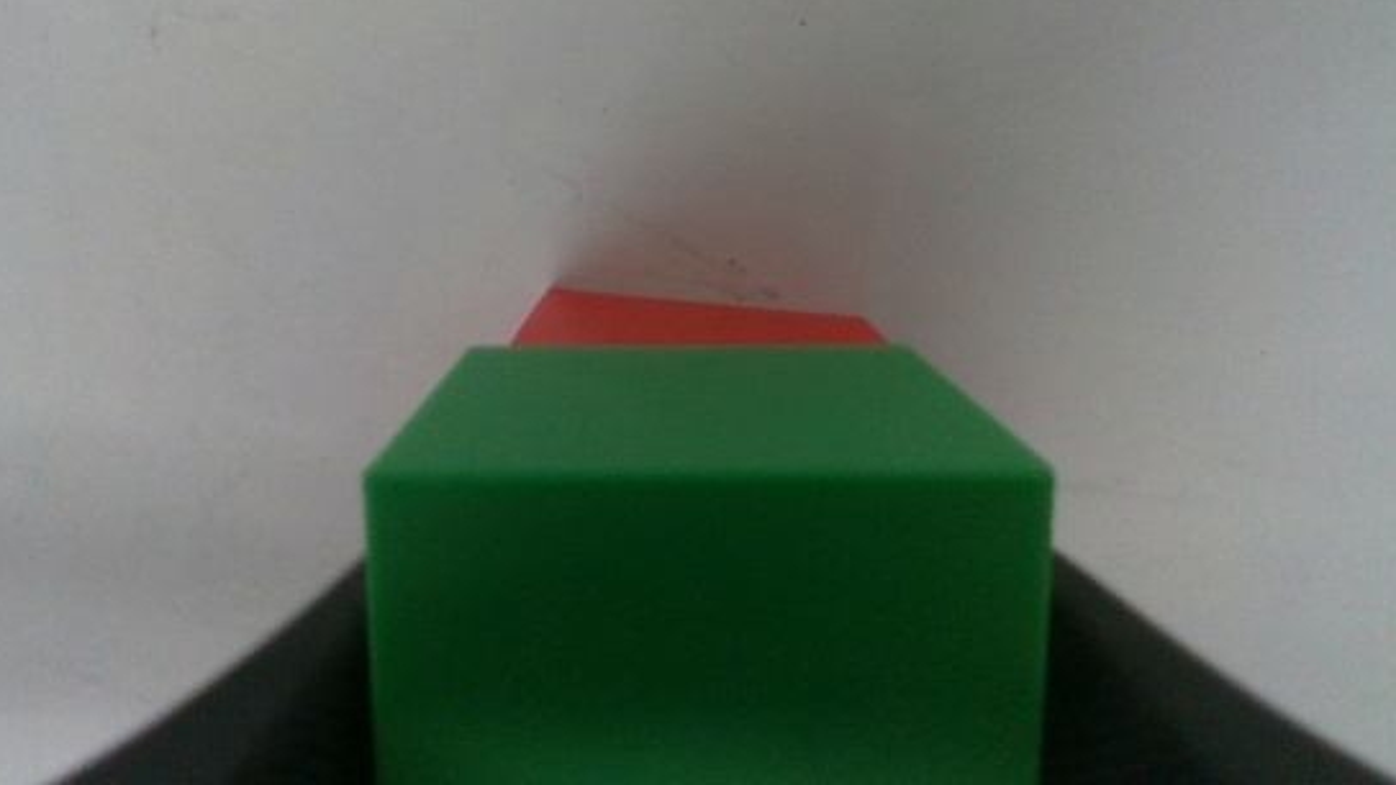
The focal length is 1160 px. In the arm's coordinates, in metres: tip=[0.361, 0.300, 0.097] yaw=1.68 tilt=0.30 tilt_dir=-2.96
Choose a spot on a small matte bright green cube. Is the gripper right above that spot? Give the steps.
Small matte bright green cube: pixel (709, 540)
Going straight down, the gripper lands at: (699, 641)
Offset right in the picture ≈ 0.000 m
Offset up in the picture ≈ 0.018 m
Picture right, in the arm's axes = (cos(yaw), sin(yaw)) = (cos(1.68), sin(1.68)) = (-0.109, 0.994)
Picture up, in the arm's axes = (-sin(yaw), cos(yaw)) = (-0.994, -0.109)
Move = offset right * picture right + offset up * picture up = 0.000 * (-0.109, 0.994) + 0.018 * (-0.994, -0.109) = (-0.018, -0.002) m
New position = tip + move = (0.361, 0.300) + (-0.018, -0.002) = (0.343, 0.298) m
Length of the move = sqrt((-0.018)^2 + (-0.002)^2) = 0.018 m
Lined up (within 0.02 m)? 0.018 < 0.02, so yes
